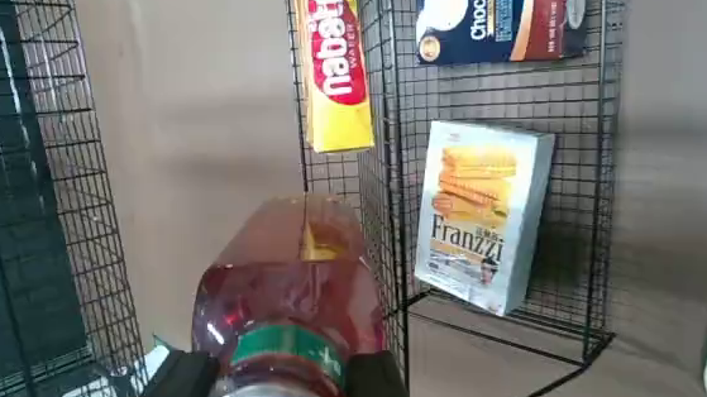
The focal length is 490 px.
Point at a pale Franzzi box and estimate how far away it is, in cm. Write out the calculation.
Pixel: (486, 215)
Endpoints: (467, 302), (493, 126)
Apparent size = √((493 − 467)² + (302 − 126)²) = 178 px
Physical size ≈ 15.8 cm
Depth = focal length × physical size ÷ apparent size = 490 × 15.8 ÷ 178 = 43.5 cm
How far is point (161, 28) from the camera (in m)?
0.84
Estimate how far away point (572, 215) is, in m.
0.41
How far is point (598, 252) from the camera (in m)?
0.40
